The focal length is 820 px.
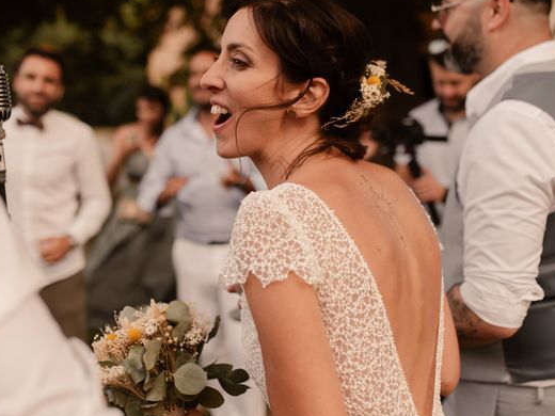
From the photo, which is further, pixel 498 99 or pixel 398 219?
pixel 498 99

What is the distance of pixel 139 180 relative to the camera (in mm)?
7449

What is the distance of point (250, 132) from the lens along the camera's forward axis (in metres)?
2.08

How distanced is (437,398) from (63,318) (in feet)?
12.1

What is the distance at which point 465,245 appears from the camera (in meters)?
2.60

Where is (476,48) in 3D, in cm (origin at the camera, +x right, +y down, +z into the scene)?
(70, -56, 290)

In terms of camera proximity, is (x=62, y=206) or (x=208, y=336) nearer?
(x=208, y=336)

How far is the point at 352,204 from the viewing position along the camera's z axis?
187 cm

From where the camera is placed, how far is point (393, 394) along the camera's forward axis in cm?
190

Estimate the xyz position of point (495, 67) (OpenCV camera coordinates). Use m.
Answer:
(0.76, -0.49, 2.87)

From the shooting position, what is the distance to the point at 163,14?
11.3m

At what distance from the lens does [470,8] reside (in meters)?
2.88

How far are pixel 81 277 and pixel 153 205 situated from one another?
3.32 feet

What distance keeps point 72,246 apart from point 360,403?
366 cm

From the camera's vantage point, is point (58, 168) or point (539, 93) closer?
point (539, 93)

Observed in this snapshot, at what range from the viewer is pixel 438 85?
560cm

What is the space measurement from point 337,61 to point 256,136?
0.28 m

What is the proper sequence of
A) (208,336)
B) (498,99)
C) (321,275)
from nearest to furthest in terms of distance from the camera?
1. (321,275)
2. (208,336)
3. (498,99)

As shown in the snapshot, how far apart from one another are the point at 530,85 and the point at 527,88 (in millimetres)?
14

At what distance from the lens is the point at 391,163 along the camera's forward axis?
4493 mm

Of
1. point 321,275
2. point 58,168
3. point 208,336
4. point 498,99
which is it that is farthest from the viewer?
point 58,168

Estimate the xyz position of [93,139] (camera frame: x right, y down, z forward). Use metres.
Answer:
(-1.24, -0.46, 5.51)

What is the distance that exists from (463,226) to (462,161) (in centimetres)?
22
